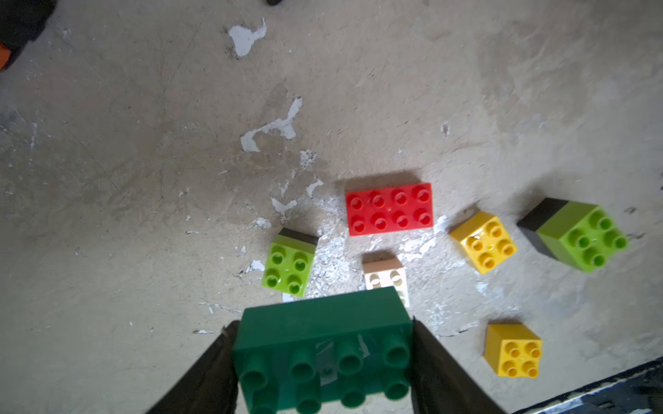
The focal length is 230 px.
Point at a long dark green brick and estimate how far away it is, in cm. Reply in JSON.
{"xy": [323, 358], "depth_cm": 7.9}
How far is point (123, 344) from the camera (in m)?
0.221
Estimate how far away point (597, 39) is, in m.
0.170
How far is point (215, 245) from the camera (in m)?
0.204
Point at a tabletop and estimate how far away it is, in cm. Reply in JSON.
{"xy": [143, 143], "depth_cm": 19.3}
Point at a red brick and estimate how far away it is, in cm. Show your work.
Location: (388, 208)
Edge pixels: (347, 214), (432, 204)
Span in pixels = sqrt((432 - 347)**2 + (214 - 204)**2) = 86 px
Actual span ~ 6.3 cm
Distance = focal length * actual span / span in pixels = 230 * 6.3 / 86 = 16.8 cm
